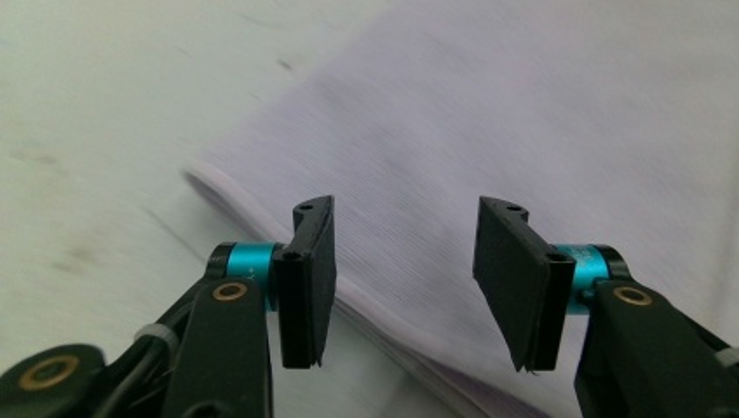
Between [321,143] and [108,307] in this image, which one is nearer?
[108,307]

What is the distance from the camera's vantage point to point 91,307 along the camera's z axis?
128mm

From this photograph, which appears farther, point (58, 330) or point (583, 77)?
point (583, 77)

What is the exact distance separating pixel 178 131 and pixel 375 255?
10.7cm

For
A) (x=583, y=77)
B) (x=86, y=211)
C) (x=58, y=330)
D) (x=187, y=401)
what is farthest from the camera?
(x=583, y=77)

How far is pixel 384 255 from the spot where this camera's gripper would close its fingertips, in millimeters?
29

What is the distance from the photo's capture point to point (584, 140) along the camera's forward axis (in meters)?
0.174

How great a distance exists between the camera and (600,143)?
173mm

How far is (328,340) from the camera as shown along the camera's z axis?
0.124 m

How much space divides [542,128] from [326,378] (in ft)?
0.475

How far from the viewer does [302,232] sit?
84 millimetres

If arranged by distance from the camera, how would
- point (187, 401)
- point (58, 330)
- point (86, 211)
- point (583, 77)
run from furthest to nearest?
point (583, 77) > point (86, 211) > point (58, 330) > point (187, 401)

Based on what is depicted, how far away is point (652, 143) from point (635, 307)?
14.6cm

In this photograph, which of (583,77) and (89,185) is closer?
(89,185)

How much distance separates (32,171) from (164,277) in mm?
83

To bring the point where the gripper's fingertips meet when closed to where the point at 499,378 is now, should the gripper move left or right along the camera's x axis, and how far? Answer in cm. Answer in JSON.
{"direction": "right", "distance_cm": 3.1}

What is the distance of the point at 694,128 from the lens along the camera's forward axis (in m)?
0.181

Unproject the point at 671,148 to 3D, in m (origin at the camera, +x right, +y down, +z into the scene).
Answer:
(0.139, -0.028, 0.173)

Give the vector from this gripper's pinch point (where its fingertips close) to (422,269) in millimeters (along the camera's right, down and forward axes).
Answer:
(10, 14, 25)

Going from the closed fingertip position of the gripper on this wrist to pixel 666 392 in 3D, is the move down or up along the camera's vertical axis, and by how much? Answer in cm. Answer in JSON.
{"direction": "down", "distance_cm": 1.7}

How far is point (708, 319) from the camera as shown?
131mm

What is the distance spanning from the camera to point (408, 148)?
0.551 feet

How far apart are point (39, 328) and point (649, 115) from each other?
26.8 centimetres

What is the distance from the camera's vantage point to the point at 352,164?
162 millimetres

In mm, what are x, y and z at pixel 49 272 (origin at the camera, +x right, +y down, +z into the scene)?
(-114, 23, 134)

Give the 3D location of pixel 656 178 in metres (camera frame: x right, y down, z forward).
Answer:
(0.125, -0.013, 0.164)

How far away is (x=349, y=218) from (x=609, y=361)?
101mm
